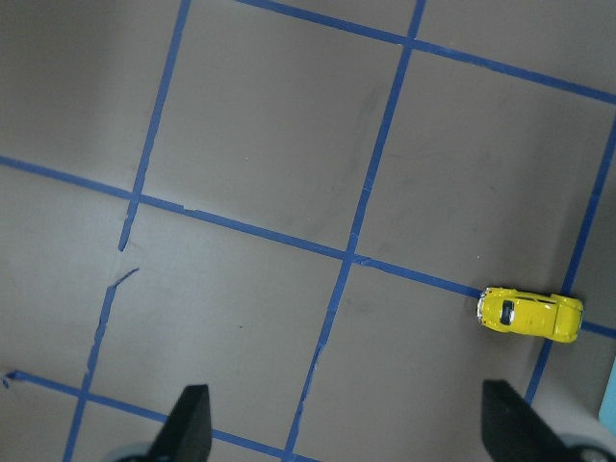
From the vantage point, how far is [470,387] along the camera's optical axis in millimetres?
500

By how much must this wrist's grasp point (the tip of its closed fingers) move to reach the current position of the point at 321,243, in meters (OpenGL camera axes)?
(0.001, 0.044, -0.335)

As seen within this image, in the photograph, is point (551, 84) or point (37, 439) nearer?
point (551, 84)

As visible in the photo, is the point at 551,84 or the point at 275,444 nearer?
the point at 551,84

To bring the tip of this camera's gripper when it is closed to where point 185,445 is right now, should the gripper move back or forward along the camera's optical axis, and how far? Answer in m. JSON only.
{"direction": "back", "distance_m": 0.043}

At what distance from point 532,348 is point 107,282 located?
0.48 meters

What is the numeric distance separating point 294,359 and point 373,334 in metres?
0.09

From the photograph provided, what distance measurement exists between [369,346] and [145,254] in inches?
10.65

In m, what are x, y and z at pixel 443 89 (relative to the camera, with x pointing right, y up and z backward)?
(0.143, 0.152, -0.480)

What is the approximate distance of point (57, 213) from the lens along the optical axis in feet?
1.65

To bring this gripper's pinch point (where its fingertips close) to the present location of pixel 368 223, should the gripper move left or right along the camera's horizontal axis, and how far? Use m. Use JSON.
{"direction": "right", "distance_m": 0.052}

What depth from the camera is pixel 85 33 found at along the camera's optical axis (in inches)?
19.31

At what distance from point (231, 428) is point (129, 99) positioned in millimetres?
388

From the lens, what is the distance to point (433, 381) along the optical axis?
1.644 feet

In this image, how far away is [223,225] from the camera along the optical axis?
49.8cm

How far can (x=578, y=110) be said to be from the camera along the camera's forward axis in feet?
1.56

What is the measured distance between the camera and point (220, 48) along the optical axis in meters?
0.49

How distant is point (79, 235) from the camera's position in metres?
0.51

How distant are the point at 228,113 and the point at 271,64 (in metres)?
0.07

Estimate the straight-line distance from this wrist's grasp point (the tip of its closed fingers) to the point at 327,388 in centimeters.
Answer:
36.5

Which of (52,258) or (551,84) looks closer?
(551,84)

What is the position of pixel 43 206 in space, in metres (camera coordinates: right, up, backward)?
(-0.301, 0.028, -0.504)

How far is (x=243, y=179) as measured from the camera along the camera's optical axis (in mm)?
494

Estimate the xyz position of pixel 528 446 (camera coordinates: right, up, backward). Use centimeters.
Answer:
(5.6, -5.5, -11.3)

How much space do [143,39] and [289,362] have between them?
1.283 ft
